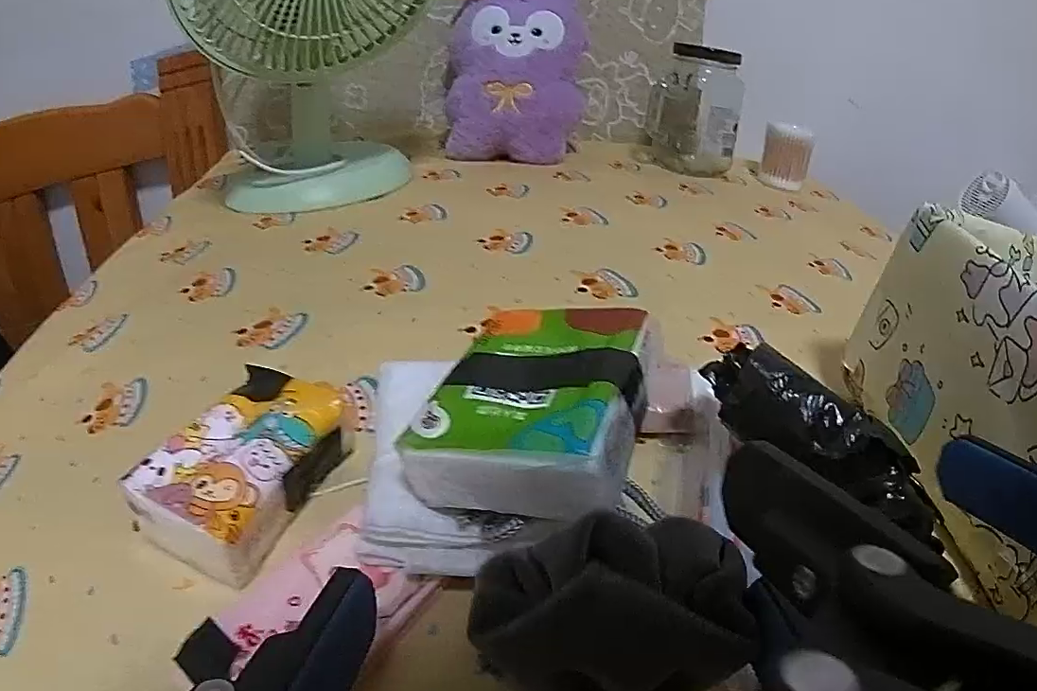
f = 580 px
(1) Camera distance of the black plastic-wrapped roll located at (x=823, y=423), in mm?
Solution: 156 mm
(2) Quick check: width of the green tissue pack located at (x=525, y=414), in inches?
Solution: 2.3 in
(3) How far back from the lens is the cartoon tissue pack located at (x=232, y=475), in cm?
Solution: 15.6 cm
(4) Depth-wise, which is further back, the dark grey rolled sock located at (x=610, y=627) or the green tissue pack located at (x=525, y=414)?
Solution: the green tissue pack
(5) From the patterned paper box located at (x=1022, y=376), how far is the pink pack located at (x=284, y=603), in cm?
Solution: 23.7 cm
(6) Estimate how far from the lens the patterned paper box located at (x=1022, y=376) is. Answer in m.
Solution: 0.146 m
